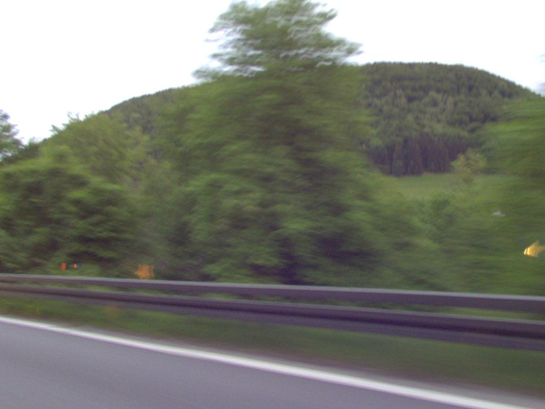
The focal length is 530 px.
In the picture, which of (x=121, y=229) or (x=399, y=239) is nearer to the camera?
(x=121, y=229)

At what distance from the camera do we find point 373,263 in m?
25.4

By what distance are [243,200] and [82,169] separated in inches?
304

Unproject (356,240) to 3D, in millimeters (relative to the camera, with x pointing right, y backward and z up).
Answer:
(4017, -25379, -1703)

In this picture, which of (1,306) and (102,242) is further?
(102,242)

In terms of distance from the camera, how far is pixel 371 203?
28.3 meters

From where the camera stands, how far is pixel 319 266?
24.7 metres

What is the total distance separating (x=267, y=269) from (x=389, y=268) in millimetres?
5774

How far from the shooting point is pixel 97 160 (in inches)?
2431

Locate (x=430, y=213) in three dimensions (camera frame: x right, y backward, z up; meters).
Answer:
(21.91, -73.42, -1.17)

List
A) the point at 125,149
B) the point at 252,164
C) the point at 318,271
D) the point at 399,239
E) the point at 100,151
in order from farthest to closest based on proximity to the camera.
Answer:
the point at 125,149
the point at 100,151
the point at 399,239
the point at 318,271
the point at 252,164

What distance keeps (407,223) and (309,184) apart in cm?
868

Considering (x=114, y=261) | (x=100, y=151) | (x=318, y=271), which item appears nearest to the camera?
(x=114, y=261)

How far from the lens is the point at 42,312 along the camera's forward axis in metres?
12.7

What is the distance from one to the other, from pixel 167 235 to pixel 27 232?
23.7 feet

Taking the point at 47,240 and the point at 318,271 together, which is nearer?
the point at 47,240

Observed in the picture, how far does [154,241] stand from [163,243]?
3.54 ft

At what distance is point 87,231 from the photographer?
923 inches

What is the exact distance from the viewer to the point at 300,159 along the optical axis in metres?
29.0

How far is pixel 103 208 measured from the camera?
2375 centimetres

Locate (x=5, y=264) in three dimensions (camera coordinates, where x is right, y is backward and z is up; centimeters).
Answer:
(-1254, -2516, -277)

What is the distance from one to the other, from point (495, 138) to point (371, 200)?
13.5 meters

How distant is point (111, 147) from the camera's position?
6448cm
